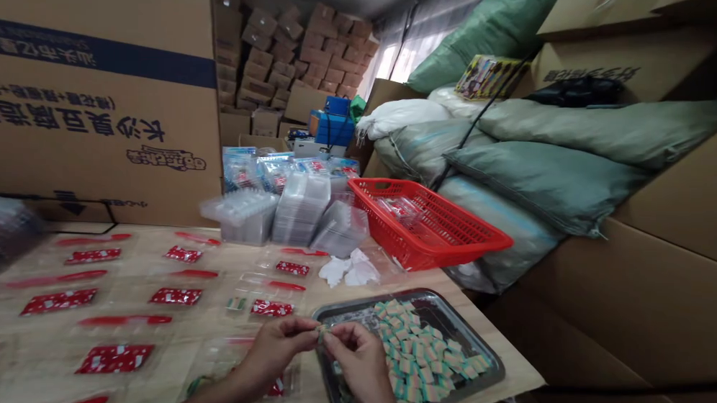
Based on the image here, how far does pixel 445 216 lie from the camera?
83.8 centimetres

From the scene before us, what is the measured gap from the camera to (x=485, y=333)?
1.684 ft

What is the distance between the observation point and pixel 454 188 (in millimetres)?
890

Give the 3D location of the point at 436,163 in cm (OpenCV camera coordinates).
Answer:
(29.2, -19.3, 90.0)

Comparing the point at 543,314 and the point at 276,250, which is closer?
the point at 276,250

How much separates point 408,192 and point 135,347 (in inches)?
34.69

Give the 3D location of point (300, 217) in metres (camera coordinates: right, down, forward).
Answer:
(-0.143, 0.053, 0.550)

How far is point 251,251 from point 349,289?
263 millimetres

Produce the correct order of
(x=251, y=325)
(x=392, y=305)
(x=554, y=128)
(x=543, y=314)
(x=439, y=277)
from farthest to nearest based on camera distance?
1. (x=543, y=314)
2. (x=554, y=128)
3. (x=439, y=277)
4. (x=392, y=305)
5. (x=251, y=325)

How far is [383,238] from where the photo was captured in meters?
0.668

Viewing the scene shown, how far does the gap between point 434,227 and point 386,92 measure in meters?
1.060

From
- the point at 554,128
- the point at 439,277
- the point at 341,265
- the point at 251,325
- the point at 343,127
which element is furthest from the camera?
the point at 343,127

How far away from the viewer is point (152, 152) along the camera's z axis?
404mm

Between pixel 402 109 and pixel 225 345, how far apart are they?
129.2cm

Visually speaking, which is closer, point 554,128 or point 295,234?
point 295,234

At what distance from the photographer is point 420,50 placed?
2683 millimetres

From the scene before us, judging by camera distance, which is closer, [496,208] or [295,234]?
[295,234]

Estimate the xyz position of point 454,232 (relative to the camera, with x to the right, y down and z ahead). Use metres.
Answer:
(0.309, 0.136, 0.796)

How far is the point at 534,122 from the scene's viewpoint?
784mm

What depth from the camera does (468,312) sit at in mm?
554

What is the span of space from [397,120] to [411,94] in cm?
31.4

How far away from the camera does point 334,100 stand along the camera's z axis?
1678 mm

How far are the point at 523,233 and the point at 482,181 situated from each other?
0.825 feet
